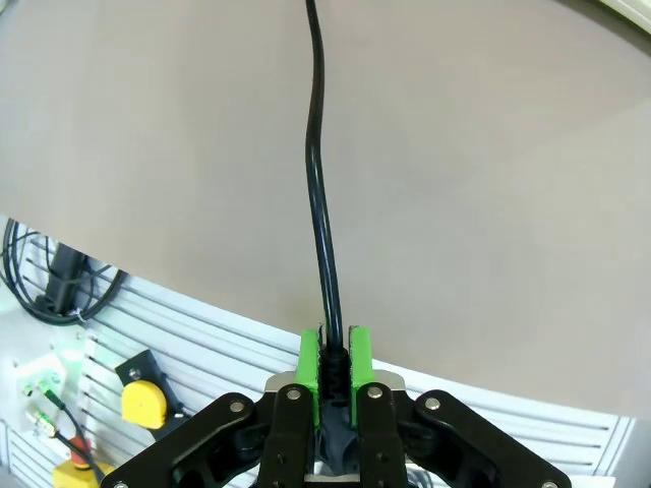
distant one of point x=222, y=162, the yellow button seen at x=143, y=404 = yellow button seen at x=143, y=404
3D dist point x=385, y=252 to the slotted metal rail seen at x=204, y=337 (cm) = 26
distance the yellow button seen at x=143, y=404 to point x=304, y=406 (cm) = 39
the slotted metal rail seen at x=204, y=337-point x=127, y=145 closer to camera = point x=127, y=145
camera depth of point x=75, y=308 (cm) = 42
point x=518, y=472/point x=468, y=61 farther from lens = point x=468, y=61
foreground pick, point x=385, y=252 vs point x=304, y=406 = point x=304, y=406
